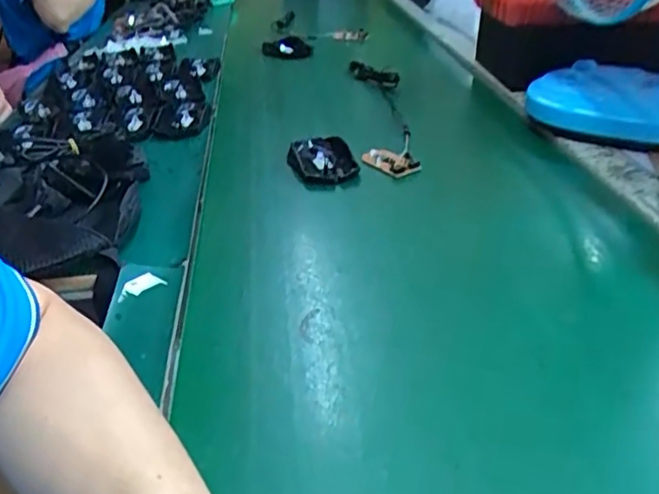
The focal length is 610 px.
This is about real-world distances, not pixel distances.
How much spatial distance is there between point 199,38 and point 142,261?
0.926m

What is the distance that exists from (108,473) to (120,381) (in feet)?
0.189

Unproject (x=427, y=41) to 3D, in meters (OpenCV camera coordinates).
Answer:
(0.207, -0.434, 1.296)

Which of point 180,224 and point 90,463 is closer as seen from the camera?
point 90,463

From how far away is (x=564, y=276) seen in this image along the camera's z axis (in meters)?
0.579

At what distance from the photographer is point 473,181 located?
2.398 feet

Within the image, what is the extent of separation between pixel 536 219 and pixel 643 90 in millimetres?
260

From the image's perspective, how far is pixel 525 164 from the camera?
2.418ft

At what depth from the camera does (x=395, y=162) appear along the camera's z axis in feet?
2.225

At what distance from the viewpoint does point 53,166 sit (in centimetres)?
60.9

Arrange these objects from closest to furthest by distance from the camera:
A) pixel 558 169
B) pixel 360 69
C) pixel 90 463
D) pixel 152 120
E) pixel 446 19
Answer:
pixel 90 463 → pixel 558 169 → pixel 152 120 → pixel 360 69 → pixel 446 19

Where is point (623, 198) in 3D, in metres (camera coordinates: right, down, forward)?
(0.273, -0.046, 0.577)

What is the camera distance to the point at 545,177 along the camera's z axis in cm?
67.8

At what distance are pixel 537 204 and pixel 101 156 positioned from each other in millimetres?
445

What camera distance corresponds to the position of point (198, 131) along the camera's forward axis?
774mm

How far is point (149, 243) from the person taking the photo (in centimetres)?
55.3

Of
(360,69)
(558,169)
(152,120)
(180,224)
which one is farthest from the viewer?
(360,69)

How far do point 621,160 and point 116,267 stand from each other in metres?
0.528

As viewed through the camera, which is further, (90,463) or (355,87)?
(355,87)

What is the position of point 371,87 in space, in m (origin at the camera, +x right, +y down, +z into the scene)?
(0.069, -0.264, 1.017)

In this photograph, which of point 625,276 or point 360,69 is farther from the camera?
point 360,69

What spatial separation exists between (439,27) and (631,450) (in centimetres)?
117.6

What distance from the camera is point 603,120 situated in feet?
2.311
